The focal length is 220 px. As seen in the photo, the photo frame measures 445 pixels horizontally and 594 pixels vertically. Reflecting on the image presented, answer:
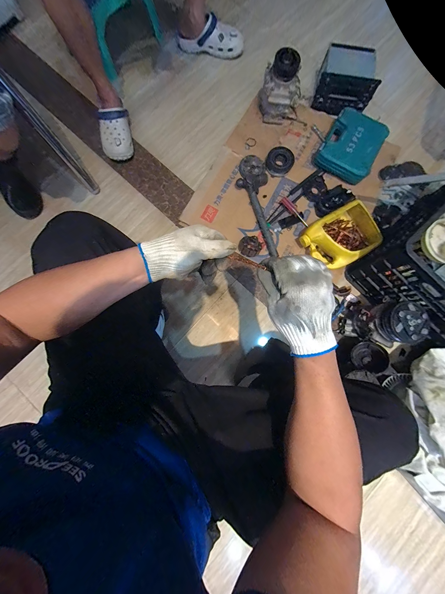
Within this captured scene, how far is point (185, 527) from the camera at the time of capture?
0.31 m

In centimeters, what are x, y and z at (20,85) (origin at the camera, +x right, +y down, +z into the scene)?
(-73.9, -77.1, 79.1)

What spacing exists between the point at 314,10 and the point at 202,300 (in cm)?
152.2

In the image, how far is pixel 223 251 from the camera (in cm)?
32.0

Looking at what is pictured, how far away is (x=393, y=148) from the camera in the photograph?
89.0cm

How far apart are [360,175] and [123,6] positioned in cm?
115.7

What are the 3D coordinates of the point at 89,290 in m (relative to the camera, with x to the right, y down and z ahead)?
(-0.184, -0.008, 0.299)

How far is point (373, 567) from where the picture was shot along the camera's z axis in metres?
0.70

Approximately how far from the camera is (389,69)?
958mm

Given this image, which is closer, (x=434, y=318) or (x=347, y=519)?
(x=347, y=519)

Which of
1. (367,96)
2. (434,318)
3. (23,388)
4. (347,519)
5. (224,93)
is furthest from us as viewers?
(224,93)

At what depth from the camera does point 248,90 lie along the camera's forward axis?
96.5 centimetres

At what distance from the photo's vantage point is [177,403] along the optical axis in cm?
41.0

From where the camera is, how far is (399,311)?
58.4cm

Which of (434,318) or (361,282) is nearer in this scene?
(434,318)

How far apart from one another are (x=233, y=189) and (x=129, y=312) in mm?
626

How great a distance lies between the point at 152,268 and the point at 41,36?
4.643ft

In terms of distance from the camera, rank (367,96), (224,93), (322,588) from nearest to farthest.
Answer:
(322,588)
(367,96)
(224,93)

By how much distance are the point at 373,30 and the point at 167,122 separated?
105.4 cm

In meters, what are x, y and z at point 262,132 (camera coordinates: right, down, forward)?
(0.165, -0.679, 0.896)

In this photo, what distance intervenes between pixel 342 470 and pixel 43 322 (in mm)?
425

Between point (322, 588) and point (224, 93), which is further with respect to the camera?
point (224, 93)

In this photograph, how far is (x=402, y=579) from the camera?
2.285ft
